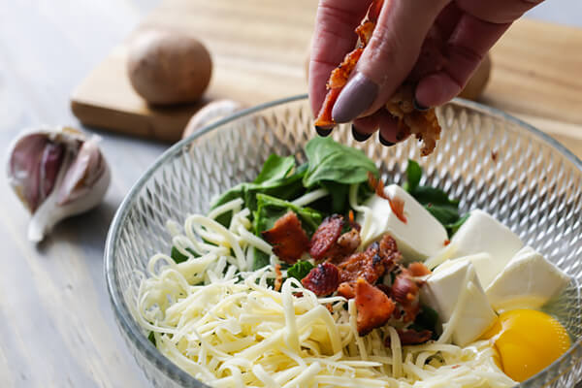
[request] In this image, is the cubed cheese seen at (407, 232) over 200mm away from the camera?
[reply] Yes.
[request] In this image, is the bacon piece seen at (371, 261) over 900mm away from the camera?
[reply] No.
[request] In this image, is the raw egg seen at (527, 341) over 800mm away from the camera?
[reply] No.
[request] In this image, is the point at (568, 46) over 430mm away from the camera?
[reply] Yes.
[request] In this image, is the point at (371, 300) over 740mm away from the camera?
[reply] No.
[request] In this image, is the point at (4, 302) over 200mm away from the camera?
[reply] Yes.
